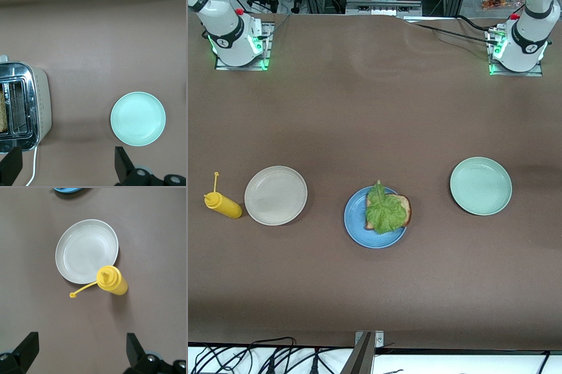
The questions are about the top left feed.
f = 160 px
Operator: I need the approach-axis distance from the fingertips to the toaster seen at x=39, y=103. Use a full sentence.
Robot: Along where the gripper points, the separation between its tips and the toaster seen at x=39, y=103 is 10.7 in.
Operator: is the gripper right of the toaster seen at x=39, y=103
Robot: yes
